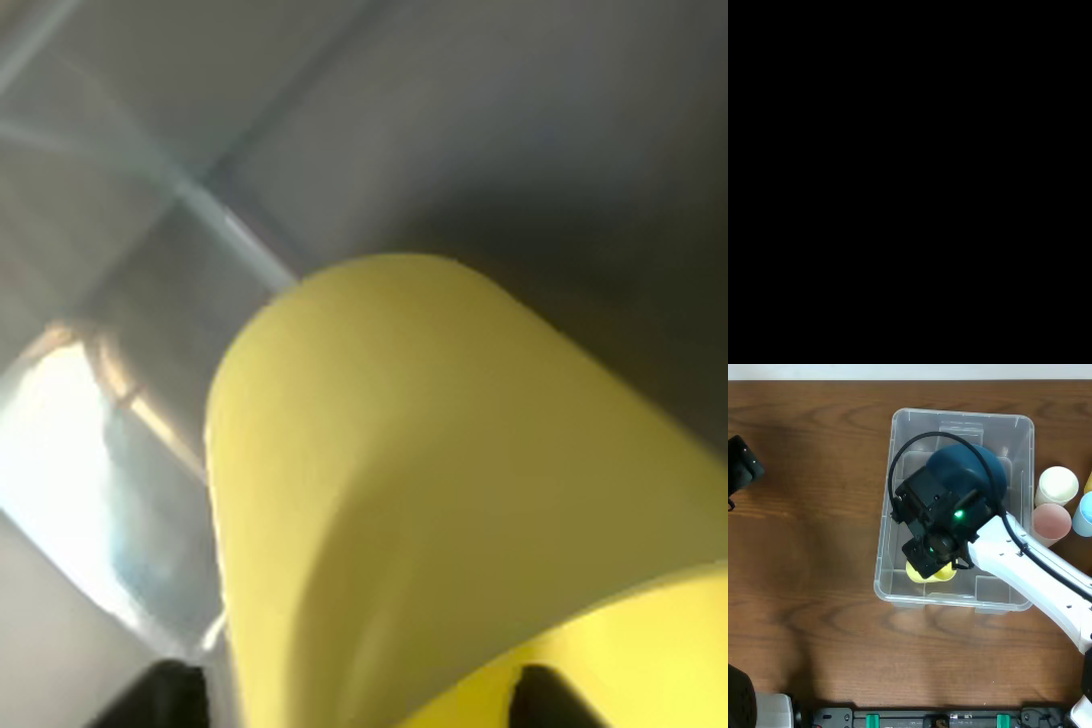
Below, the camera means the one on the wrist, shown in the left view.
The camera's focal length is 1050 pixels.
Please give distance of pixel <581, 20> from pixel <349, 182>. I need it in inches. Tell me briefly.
The Euclidean distance from pixel <581, 20> to pixel <349, 182> measures 2.0 in.
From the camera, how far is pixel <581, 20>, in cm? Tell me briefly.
The camera is separated from pixel <581, 20> by 18.6 cm.
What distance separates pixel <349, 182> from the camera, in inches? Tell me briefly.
From the lens, pixel <349, 182> is about 7.7 in away.
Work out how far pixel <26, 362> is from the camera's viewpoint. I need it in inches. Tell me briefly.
Pixel <26, 362> appears at a camera distance of 8.2 in.
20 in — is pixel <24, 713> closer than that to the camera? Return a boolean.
True
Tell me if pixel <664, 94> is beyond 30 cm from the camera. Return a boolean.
False
